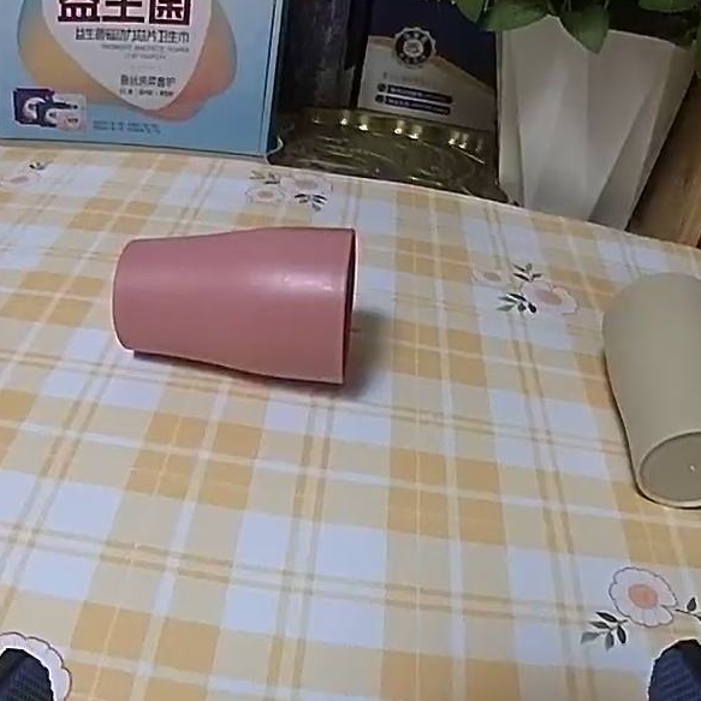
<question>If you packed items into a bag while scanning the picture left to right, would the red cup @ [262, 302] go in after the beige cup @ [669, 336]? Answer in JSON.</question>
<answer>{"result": "no"}</answer>
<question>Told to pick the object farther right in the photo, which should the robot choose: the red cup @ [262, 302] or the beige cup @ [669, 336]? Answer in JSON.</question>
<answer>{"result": "the beige cup"}</answer>
